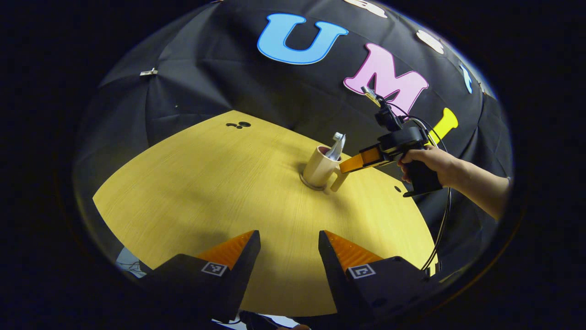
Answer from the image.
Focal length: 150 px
Checking: how far is the point at (302, 260) from my camera right now? (in millimeters) Return JSON.
Answer:
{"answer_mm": 208}
Pick the nearer of the point at (228, 169) and the round dark coaster near (310, 184). Return JSON.
Answer:
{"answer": "point at (228, 169)"}
How far back from the lens is the yellow wood-grain tabletop near (206, 183)? (in millimeters) Return JSON.
Answer:
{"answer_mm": 265}
Checking: how far is the yellow wood-grain tabletop near (206, 183) from the point at (330, 79)? (in millimeters) Return JSON.
Answer:
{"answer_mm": 580}
The point at (330, 79): less than 700 mm from camera? Return JSON.
Answer:
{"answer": true}
What's the depth of the point at (345, 154) in this frame? (in millimeters) Return JSON.
Answer:
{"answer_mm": 736}
I'm trying to tell which is farther from the camera, the point at (341, 60) or the point at (329, 118). Return JSON.
Answer:
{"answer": "point at (329, 118)"}
the depth at the point at (202, 104)? (in millimeters) Return JSON.
Answer:
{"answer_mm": 540}
